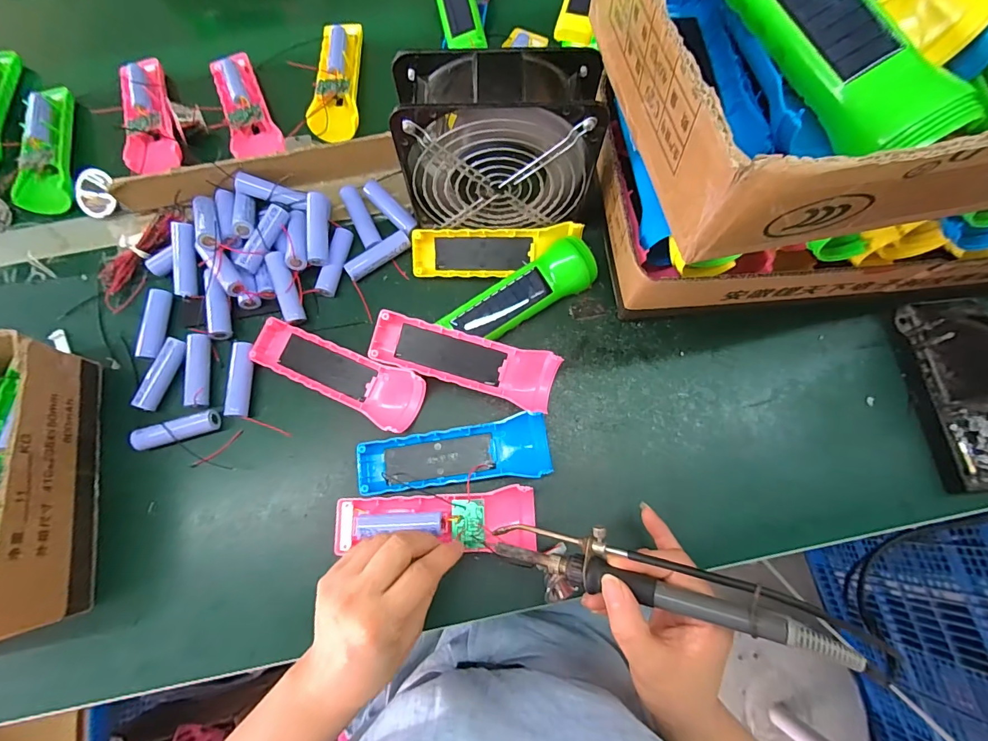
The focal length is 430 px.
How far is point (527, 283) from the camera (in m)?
0.371
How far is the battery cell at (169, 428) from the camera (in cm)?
36.5
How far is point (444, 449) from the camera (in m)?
0.343
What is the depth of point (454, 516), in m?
0.320
